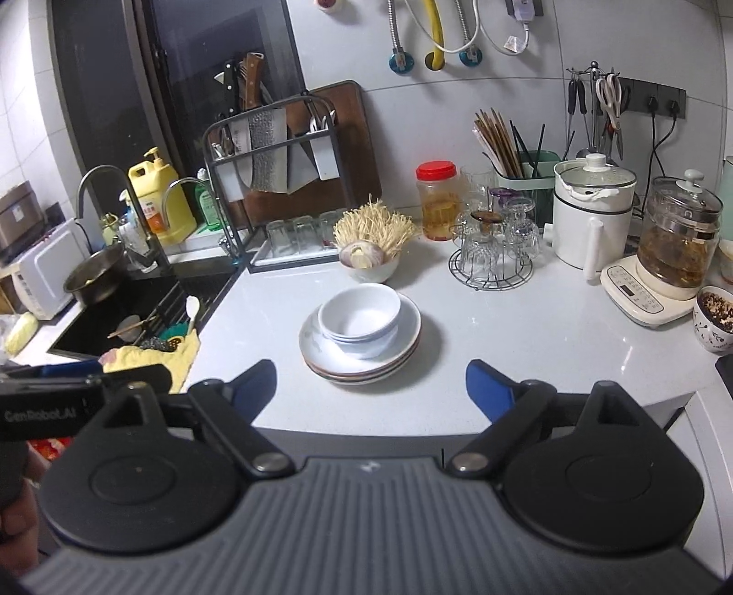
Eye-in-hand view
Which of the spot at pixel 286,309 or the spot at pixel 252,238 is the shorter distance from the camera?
The spot at pixel 286,309.

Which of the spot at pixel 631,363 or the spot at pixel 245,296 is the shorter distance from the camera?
The spot at pixel 631,363.

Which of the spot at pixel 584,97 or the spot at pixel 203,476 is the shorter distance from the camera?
The spot at pixel 203,476.

